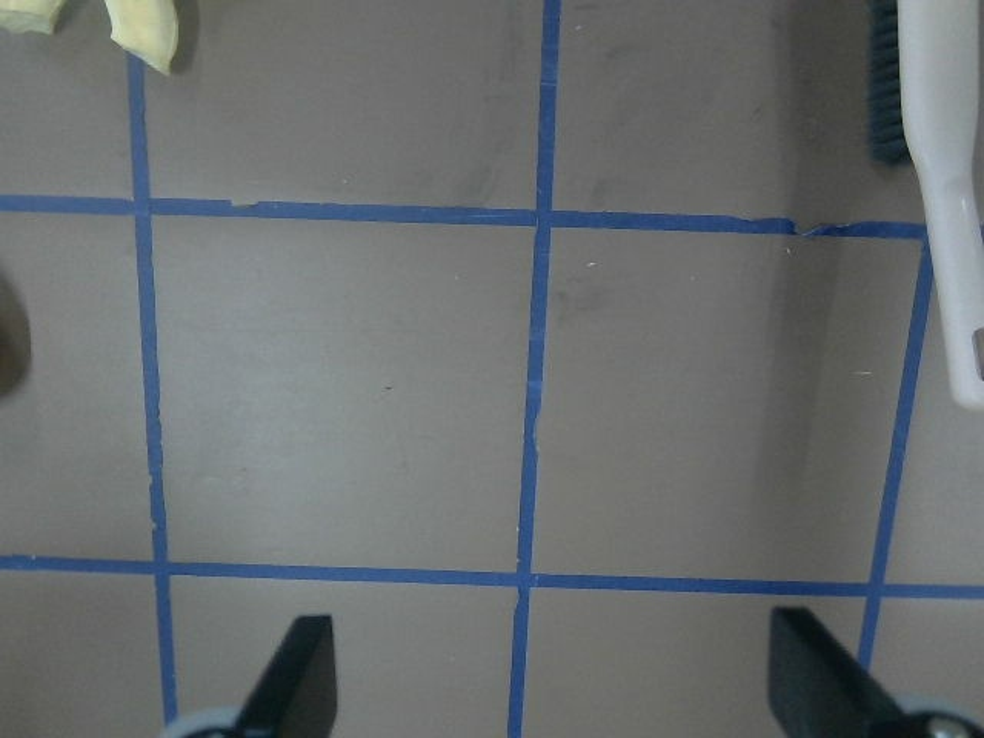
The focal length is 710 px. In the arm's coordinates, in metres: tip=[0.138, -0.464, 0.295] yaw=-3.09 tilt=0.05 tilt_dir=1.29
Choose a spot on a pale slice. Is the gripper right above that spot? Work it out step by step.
Pale slice: pixel (145, 23)
Going straight down, the gripper lands at: (522, 395)
Error right in the picture ≈ -0.205 m
Error up in the picture ≈ 0.218 m
Picture right, in the arm's axes = (cos(yaw), sin(yaw)) = (cos(-3.09), sin(-3.09)) = (-0.999, -0.052)
Picture up, in the arm's axes = (-sin(yaw), cos(yaw)) = (0.052, -0.999)
Move = error right × picture right + error up × picture up = -0.205 × (-0.999, -0.052) + 0.218 × (0.052, -0.999) = (0.216, -0.207) m
Goal = tip + move = (0.138, -0.464) + (0.216, -0.207) = (0.354, -0.671) m
Distance to move = √(0.216² + (-0.207)²) = 0.299 m
Lined up (within 0.02 m)? 0.299 ≥ 0.02, so no
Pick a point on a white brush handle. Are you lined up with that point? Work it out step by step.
White brush handle: pixel (938, 29)
Going straight down, the gripper lands at: (522, 395)
Error right in the picture ≈ 0.216 m
Error up in the picture ≈ 0.200 m
Picture right, in the arm's axes = (cos(yaw), sin(yaw)) = (cos(-3.09), sin(-3.09)) = (-0.999, -0.052)
Picture up, in the arm's axes = (-sin(yaw), cos(yaw)) = (0.052, -0.999)
Move = error right × picture right + error up × picture up = 0.216 × (-0.999, -0.052) + 0.200 × (0.052, -0.999) = (-0.205, -0.211) m
Goal = tip + move = (0.138, -0.464) + (-0.205, -0.211) = (-0.067, -0.675) m
Distance to move = √((-0.205)² + (-0.211)²) = 0.294 m
Lined up (within 0.02 m)? 0.294 ≥ 0.02, so no
